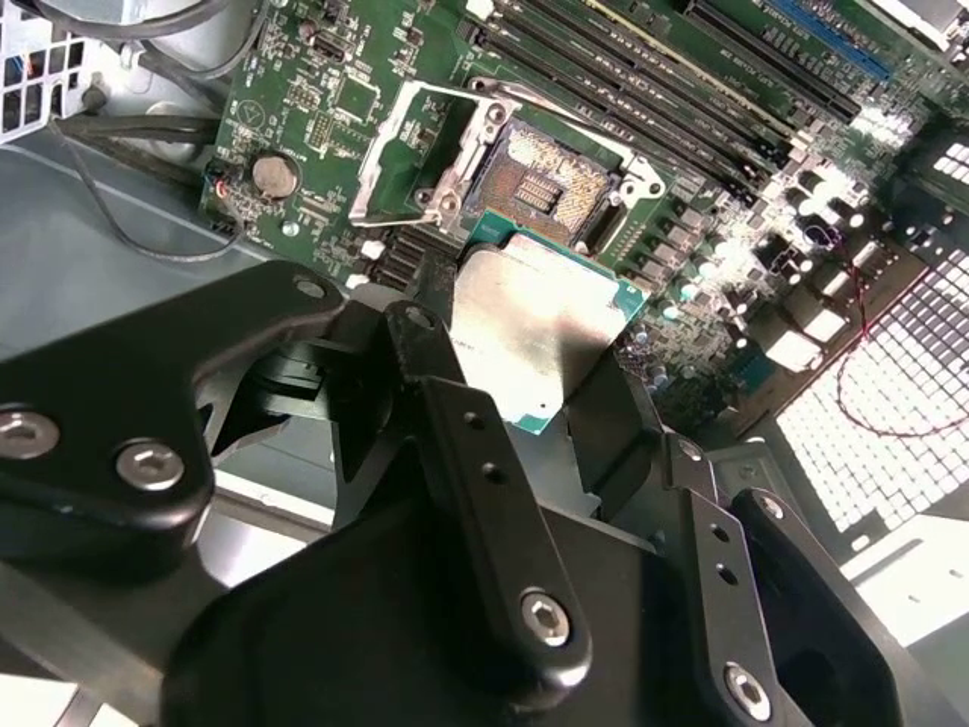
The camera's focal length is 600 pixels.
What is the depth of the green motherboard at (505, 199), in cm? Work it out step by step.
Actual size ≈ 32.6 cm
Edge pixels: (203, 199), (878, 199)
Size in pixels = 878 − 203 = 675 px
Distance = focal length × actual size ÷ size in pixels = 600 × 32.6 ÷ 675 = 29.0 cm
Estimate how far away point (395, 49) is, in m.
0.252
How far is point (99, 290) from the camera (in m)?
0.234
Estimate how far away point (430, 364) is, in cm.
10.2
